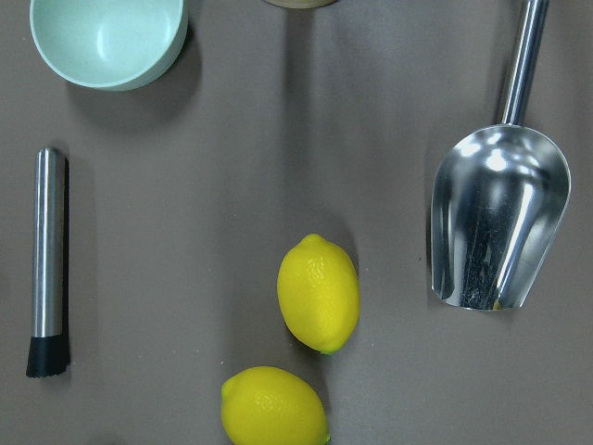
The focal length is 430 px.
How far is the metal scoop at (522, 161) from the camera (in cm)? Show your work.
Physical size ≈ 8.1 cm
Endpoints: (465, 138), (570, 180)
Apparent size = √((570 - 465)² + (180 - 138)²) = 113 px
Depth = focal length · physical size / apparent size = 430 · 8.1 / 113 = 30.8 cm
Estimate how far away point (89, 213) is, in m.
0.405
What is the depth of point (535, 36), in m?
0.309
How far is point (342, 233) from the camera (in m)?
0.375
